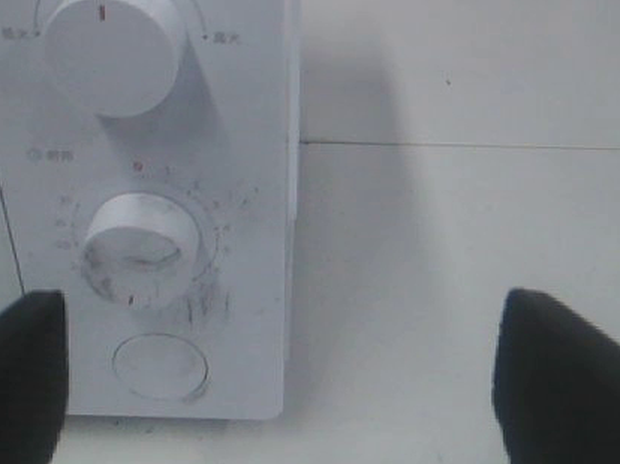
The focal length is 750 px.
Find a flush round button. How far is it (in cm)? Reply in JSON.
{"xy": [159, 365], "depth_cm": 28.5}
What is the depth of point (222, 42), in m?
0.216
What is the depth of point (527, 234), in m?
0.439
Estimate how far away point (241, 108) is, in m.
0.227
